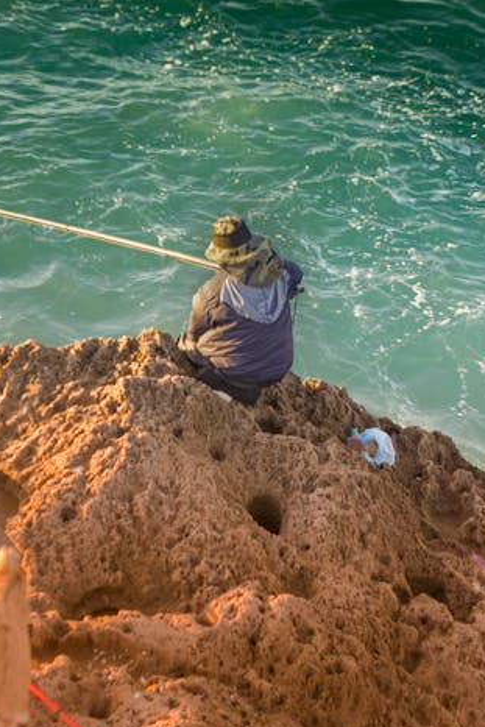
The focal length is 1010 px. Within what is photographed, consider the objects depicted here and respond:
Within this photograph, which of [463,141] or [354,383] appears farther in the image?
[463,141]

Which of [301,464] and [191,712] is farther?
[301,464]

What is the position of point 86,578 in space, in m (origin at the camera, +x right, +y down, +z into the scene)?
(-0.73, 1.01, 4.86)

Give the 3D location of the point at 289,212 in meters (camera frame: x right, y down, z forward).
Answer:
(0.48, -1.54, 10.31)

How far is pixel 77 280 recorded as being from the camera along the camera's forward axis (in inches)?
378

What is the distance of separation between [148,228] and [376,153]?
8.83ft

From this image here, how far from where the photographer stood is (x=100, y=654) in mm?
4393

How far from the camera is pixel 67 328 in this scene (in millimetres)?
9090

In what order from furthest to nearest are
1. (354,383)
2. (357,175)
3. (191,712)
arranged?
(357,175) > (354,383) > (191,712)

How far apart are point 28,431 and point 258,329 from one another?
4.75ft

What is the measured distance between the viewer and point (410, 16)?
12.5 m

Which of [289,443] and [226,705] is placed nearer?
[226,705]

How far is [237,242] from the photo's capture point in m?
5.85

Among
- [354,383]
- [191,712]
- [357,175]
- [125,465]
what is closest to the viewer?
[191,712]

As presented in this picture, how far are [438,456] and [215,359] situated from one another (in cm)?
164

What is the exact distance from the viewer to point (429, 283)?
9847 mm

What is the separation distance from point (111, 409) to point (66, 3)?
325 inches

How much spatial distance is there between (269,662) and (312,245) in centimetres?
622

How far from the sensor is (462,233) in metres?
10.3

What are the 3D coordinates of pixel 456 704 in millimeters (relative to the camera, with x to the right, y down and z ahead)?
(941, 1496, 4610)

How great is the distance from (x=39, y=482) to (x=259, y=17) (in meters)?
8.62

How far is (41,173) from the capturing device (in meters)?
10.3

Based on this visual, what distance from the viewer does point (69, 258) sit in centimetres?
978
